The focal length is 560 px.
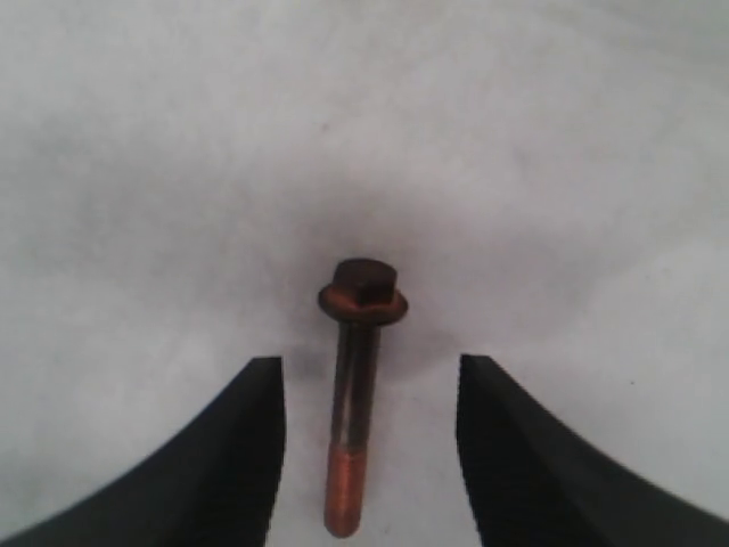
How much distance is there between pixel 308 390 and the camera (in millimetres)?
161

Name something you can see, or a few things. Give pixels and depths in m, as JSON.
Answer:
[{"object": "rusty bolt", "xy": [355, 399], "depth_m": 0.144}]

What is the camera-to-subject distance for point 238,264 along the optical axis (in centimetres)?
14.6

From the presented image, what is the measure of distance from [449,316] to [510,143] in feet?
0.171

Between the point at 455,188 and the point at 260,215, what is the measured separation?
0.053 m

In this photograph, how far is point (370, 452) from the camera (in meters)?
0.172

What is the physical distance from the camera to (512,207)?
0.520ft

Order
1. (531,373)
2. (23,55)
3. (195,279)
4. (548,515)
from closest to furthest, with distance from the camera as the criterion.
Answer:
(548,515)
(23,55)
(195,279)
(531,373)

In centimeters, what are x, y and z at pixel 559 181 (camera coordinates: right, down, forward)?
(5.5, -1.9, 15.9)

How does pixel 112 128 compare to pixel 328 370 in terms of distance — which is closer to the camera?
pixel 112 128

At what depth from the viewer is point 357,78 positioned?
138 millimetres

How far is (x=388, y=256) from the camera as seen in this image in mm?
155

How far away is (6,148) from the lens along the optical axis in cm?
12.7

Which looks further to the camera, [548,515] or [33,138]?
[33,138]

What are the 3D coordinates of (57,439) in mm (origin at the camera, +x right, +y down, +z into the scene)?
(-81, 50, 150)

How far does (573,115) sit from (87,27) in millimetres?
121

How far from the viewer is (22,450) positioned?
14.9cm

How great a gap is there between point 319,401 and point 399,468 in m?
0.037
